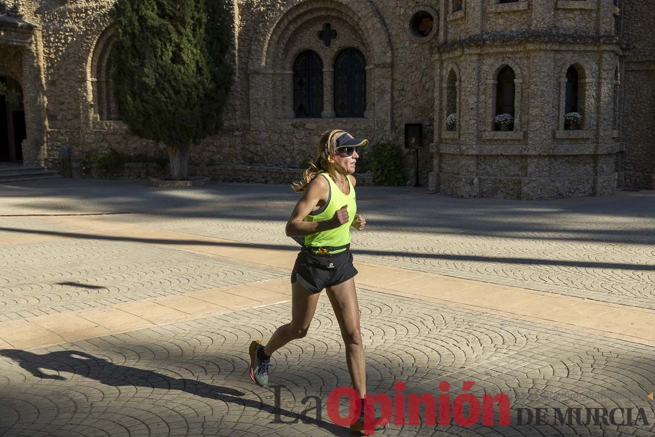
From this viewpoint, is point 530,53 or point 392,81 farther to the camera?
point 392,81

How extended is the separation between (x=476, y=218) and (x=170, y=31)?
469 inches

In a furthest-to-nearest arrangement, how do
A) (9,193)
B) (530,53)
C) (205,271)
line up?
(9,193)
(530,53)
(205,271)

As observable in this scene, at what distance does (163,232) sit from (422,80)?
10546mm

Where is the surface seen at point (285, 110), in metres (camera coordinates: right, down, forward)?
(-1.44, -3.71, 23.34)

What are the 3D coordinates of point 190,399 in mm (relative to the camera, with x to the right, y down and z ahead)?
(-972, 1283, 4828)

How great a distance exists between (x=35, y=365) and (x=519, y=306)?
4.72 m

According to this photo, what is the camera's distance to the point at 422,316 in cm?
688

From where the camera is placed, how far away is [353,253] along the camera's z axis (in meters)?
10.4

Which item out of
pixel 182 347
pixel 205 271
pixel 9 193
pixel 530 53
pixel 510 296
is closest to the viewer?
pixel 182 347

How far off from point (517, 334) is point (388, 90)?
1536cm

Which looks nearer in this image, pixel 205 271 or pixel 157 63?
pixel 205 271

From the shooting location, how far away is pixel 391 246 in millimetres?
11000

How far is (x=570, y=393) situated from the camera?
479 centimetres

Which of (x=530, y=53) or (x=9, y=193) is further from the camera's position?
(x=9, y=193)

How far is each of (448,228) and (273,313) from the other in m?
6.39

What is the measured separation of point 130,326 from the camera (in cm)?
666

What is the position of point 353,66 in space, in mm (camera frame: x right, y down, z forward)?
(848, -4953, 22203)

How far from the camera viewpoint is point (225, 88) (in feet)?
72.9

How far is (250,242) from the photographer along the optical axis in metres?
11.6

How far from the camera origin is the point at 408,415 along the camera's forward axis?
4.50 metres

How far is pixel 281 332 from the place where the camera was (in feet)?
15.5

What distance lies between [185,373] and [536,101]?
13.7 m
